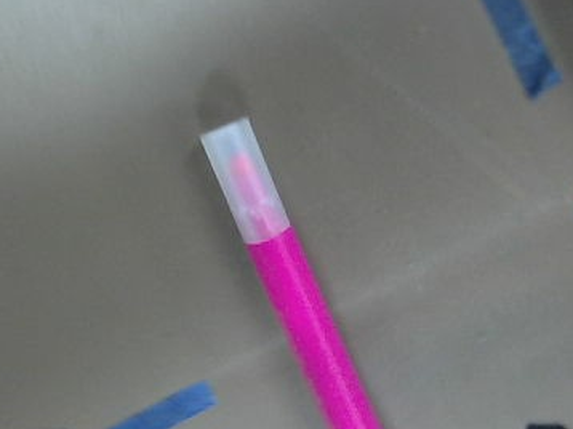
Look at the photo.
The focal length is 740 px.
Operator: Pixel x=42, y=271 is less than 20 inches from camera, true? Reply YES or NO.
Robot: YES
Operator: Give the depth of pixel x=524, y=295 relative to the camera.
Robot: 9.4 inches
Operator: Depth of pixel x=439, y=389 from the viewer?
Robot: 9.8 inches
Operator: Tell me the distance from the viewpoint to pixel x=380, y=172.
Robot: 9.1 inches
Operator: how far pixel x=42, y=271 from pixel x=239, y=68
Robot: 3.6 inches
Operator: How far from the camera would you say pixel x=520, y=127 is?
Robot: 9.0 inches
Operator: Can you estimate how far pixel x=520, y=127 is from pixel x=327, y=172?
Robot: 2.3 inches
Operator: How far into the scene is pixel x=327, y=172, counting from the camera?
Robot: 9.1 inches
